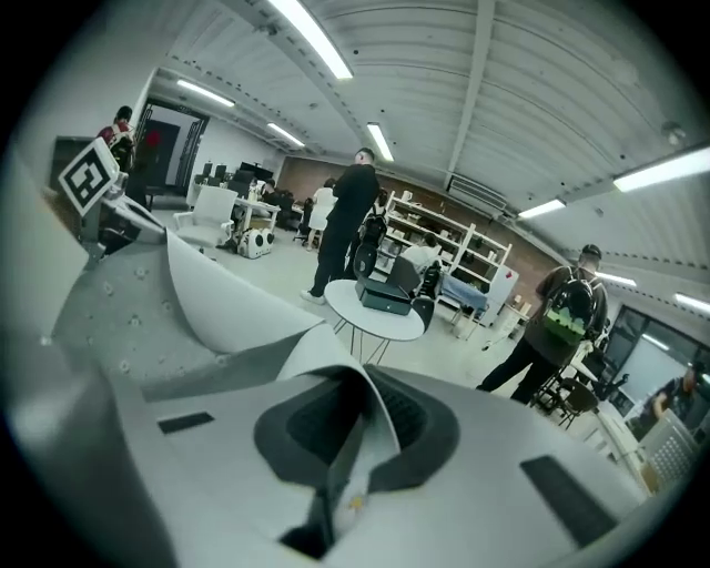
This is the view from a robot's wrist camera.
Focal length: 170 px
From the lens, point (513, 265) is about 3.40 metres away.
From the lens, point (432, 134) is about 2.14 metres away.
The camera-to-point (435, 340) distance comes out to 2.15 metres.
